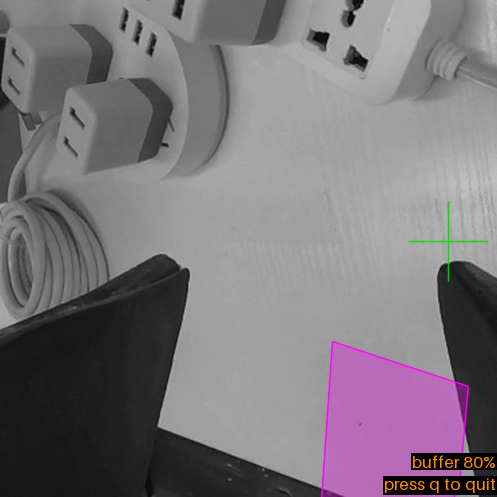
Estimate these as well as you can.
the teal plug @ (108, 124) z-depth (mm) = 247
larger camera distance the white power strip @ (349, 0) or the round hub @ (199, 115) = round hub
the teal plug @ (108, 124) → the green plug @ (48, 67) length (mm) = 52
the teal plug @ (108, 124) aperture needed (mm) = 54
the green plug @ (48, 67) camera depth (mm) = 263
